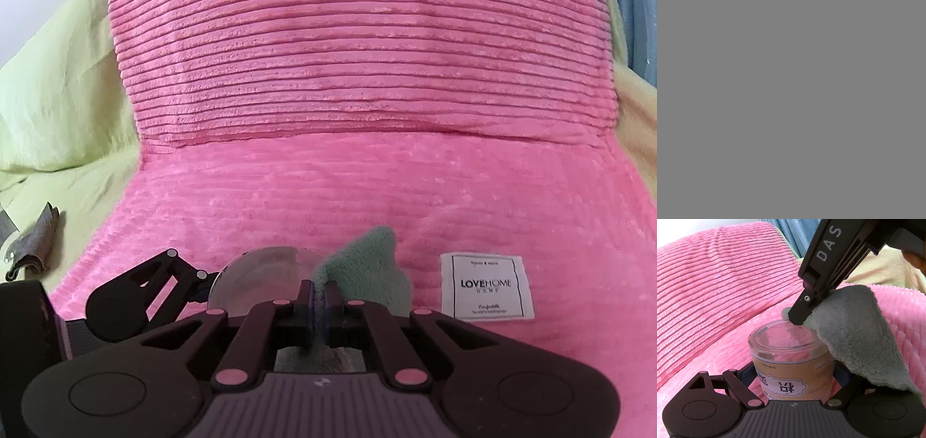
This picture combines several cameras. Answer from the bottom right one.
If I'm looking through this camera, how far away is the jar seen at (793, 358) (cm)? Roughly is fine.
I'd estimate 9 centimeters.
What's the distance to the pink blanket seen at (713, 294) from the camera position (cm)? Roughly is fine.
I'd estimate 36 centimeters.
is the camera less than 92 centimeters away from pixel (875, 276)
Yes.
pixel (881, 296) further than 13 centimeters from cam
Yes.
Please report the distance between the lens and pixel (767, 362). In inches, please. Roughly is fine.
Depth: 4 inches.
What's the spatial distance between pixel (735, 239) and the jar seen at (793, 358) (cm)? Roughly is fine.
roughly 56 centimeters
